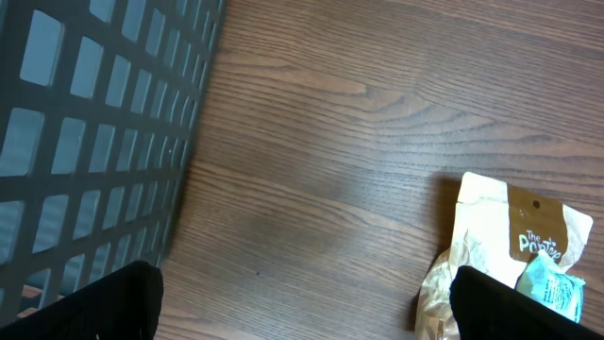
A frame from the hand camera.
**Question:** If I'm the end effector, what's the offset to the green packet at pixel <554, 288> from my fingertips?
**Answer:** right: 195mm, down: 113mm, forward: 101mm

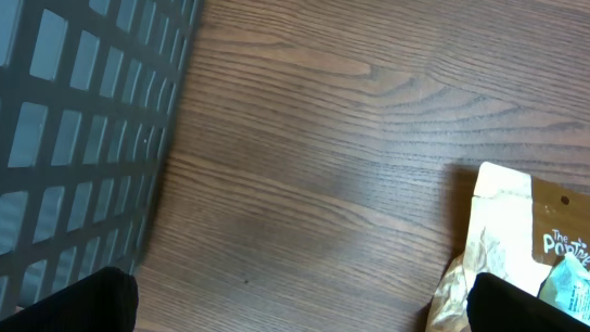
**Question:** If I'm the end effector, what's the offset to the packet at pixel <585, 297> from my fingertips?
**Answer:** right: 195mm, down: 113mm, forward: 102mm

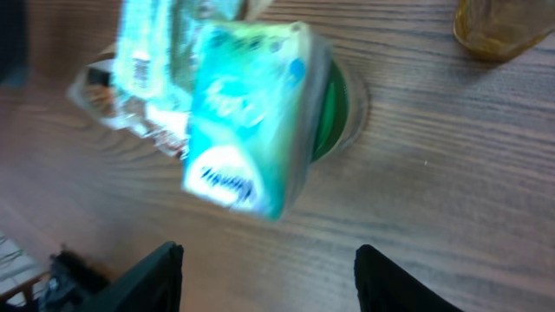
**Question:** If I'm the end effector, what's the offset to the bottle at pixel <501, 26> from my fingertips?
**Answer:** right: 99mm, up: 72mm, forward: 63mm

